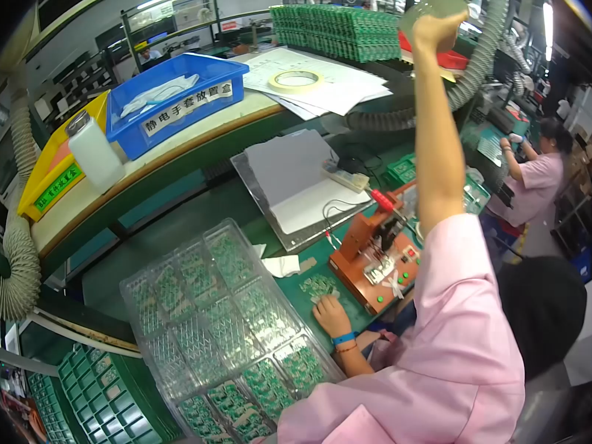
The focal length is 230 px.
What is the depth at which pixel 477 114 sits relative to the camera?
122.8 centimetres

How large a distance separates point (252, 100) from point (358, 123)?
61.5cm

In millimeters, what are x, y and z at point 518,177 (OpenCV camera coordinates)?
(1325, -287, 847)

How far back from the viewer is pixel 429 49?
197 mm

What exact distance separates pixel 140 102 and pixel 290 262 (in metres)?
0.623

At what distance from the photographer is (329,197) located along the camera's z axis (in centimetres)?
79.8

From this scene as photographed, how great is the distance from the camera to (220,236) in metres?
0.623

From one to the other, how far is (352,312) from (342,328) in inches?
4.72

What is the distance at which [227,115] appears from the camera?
0.329 m

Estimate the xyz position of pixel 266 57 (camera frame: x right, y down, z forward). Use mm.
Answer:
(-77, -416, 465)

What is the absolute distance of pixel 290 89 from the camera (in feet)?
1.187

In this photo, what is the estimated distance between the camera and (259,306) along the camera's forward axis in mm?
517

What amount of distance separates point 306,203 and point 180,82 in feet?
1.832

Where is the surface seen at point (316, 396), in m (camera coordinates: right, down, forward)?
(0.024, 0.211, 0.218)

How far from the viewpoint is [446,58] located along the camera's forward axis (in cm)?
57.7

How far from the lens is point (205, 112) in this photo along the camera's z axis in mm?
318

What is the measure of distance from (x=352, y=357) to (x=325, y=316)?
129 mm
